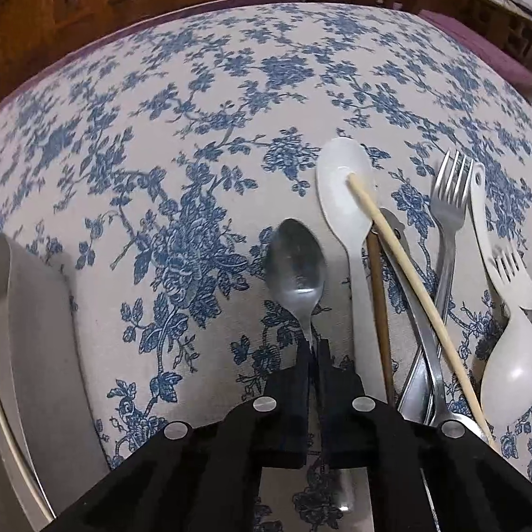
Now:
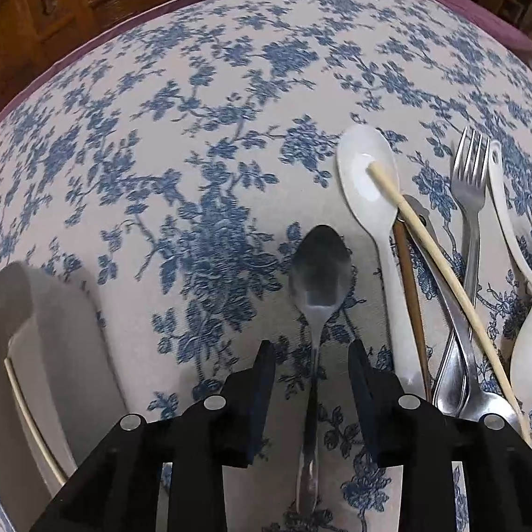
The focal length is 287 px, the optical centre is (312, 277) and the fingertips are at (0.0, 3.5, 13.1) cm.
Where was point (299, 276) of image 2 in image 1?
[267, 278]
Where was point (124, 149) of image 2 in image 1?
[118, 143]
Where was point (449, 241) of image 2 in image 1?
[424, 257]
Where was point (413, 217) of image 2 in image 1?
[387, 229]
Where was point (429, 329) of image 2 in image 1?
[396, 344]
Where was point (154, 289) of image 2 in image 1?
[126, 279]
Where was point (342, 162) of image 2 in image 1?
[322, 172]
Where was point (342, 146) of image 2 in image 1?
[323, 157]
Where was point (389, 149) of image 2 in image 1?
[370, 164]
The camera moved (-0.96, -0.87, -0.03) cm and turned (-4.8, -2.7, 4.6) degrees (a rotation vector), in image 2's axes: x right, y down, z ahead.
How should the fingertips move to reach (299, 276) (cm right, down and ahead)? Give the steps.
In image 1: (267, 278)
Lens distortion: small
With the camera's turn undone = (267, 278) rotated by (4.8, 2.7, -4.6) degrees = (280, 257)
Disparity in x = 280 − 299 = -19 px
Pixels from centre = 280 − 312 = -32 px
Depth = (focal length × move right − pixels from centre × move ahead) / disparity = (287 × (-0.96) − (-32) × (-0.03)) / (-19) = (-275.52 − 0.96) / (-19) = -276.48 / (-19) = 14.6 cm
Right of the camera = (x − centre x) × depth / focal length = (299 − 312) × 14.6 / 287 = -0.7 cm
Down from the camera = (y − centre y) × depth / focal length = (276 − 277) × 14.6 / 287 = -0.1 cm
Offset = (right, down, depth) − fingertips = (-0.7, -0.1, 14.6) − (0.0, 3.5, 13.1) = (-0.7, -3.6, 1.5) cm
Between the fingers? no
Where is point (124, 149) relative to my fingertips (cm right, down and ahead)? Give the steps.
In image 1: (118, 143)
Lens distortion: large, but it mostly cancels out here
With the camera's turn undone = (118, 143) rotated by (4.8, 2.7, -4.6) degrees = (119, 133)
Disparity in y = 133 − 149 = -16 px
Pixels from centre = 133 − 277 = -144 px
Depth = (focal length × move down − pixels from centre × move ahead) / disparity = (287 × (-0.87) − (-144) × (-0.03)) / (-16) = (-249.69 − 4.32) / (-16) = -254.01 / (-16) = 15.9 cm
Right of the camera ≈ -13.7 cm
Down from the camera ≈ -9.3 cm
Offset = (right, down, depth) − fingertips = (-13.7, -9.3, 15.9) − (0.0, 3.5, 13.1) = (-13.7, -12.8, 2.8) cm
Between the fingers? no
